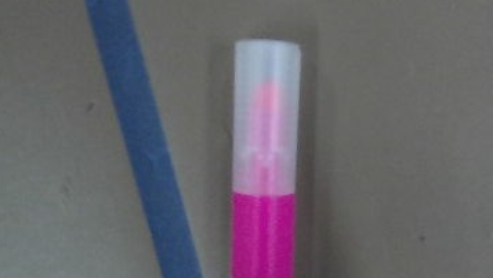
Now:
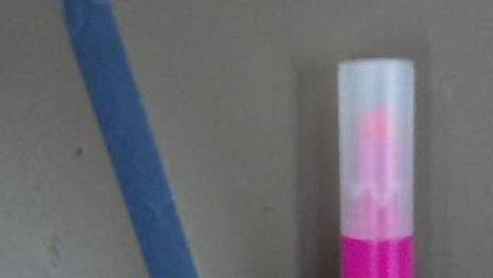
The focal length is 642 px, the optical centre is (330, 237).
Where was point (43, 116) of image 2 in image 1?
[61, 75]
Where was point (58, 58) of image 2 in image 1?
[76, 25]
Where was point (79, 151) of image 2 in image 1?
[90, 106]
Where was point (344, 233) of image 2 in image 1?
moved
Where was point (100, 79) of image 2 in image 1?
[110, 44]
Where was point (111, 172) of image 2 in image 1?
[116, 125]
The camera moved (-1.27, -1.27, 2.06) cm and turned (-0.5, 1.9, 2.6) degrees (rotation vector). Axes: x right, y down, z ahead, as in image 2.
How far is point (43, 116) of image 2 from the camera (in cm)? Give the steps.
Match in image 1: (61, 75)
Lens distortion: small
Without the rotation = (61, 75) rotated by (0.5, -1.9, -2.6) degrees = (28, 80)
Shift in y = 80 − 116 = -36 px
Pixels from centre = 80 − 237 = -157 px
Depth = (focal length × move down − pixels from centre × move ahead) ÷ shift = (642 × (-1.27) − (-157) × 2.06) ÷ (-36) = (-815.34 − (-323.42)) ÷ (-36) = -491.92 ÷ (-36) = 13.7 cm
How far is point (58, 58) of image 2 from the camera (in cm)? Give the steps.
Match in image 1: (76, 25)
Lens distortion: small
Without the rotation = (76, 25) rotated by (0.5, -1.9, -2.6) degrees = (41, 28)
Shift in y = 28 − 58 = -30 px
Pixels from centre = 28 − 237 = -209 px
Depth = (focal length × move down − pixels from centre × move ahead) ÷ shift = (642 × (-1.27) − (-209) × 2.06) ÷ (-30) = (-815.34 − (-430.54)) ÷ (-30) = -384.8 ÷ (-30) = 12.8 cm
